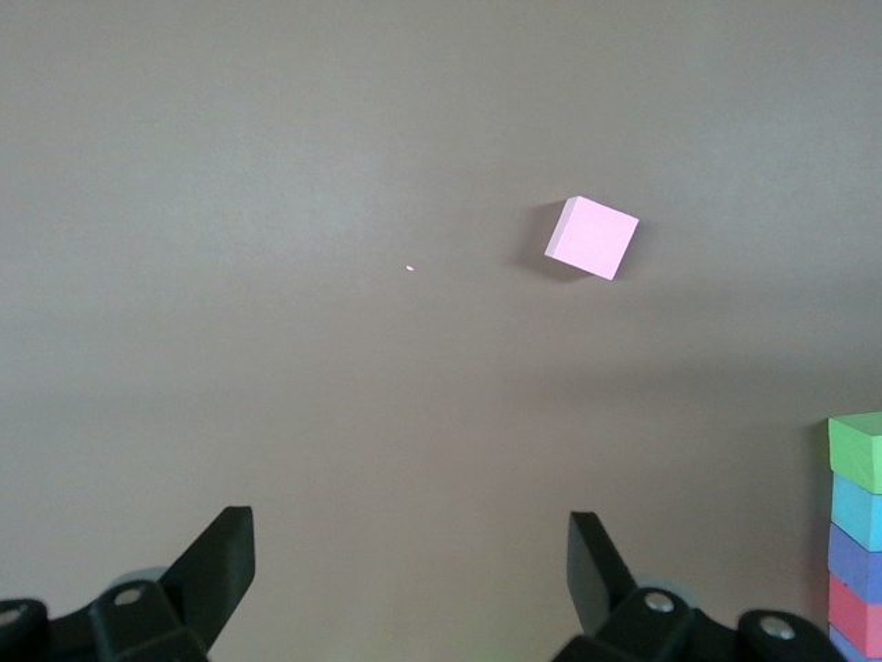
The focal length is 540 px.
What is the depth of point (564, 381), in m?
0.578
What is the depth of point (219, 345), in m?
0.594
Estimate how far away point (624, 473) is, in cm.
59.2
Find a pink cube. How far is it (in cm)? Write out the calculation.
Location: (591, 237)
Edge pixels: (579, 268), (604, 205)
Size in pixels = sqrt((604 - 579)^2 + (268 - 205)^2) = 68 px
Physical size ≈ 6.0 cm
Distance from the camera = focal length * physical size / size in pixels = 540 * 6.0 / 68 = 47.6 cm
